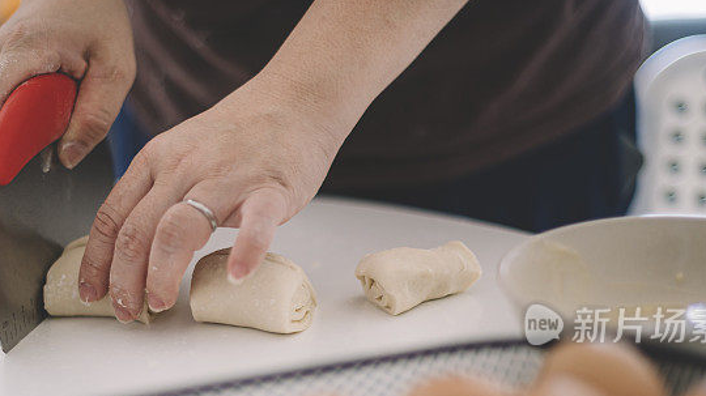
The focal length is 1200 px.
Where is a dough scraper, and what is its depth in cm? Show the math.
Location: (35, 201)
Edge pixels: (12, 348), (54, 73)
Size in the image = sqrt((54 - 12)^2 + (348 - 73)^2) = 278 px
Physical size: about 13.6 cm
Depth = focal length * physical size / size in the image = 1200 * 13.6 / 278 = 58.7 cm
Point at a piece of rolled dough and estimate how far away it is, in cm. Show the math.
Location: (252, 294)
Edge pixels: (190, 286), (315, 302)
Size in the image = sqrt((315 - 190)^2 + (302 - 286)^2) = 126 px
Physical size: about 6.0 cm
Depth = focal length * physical size / size in the image = 1200 * 6.0 / 126 = 57.1 cm
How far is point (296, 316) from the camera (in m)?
0.572
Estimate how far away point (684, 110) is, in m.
0.794
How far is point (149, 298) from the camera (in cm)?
56.8
